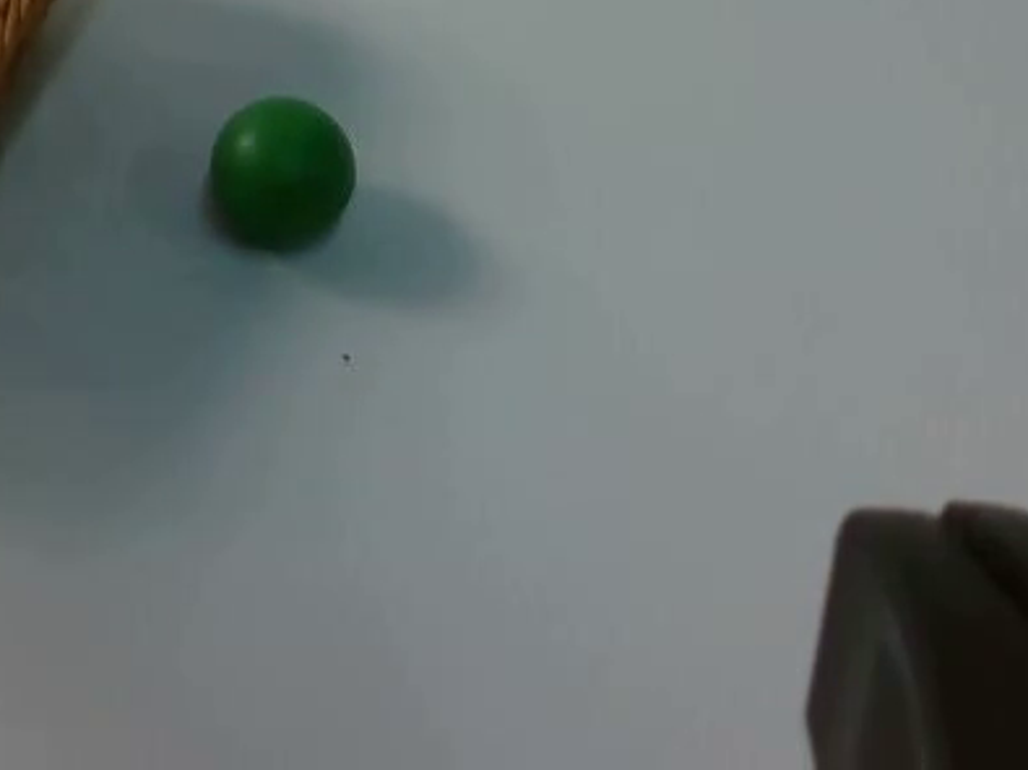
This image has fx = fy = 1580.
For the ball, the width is 45 millimeters.
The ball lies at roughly 472 millimeters from the camera.
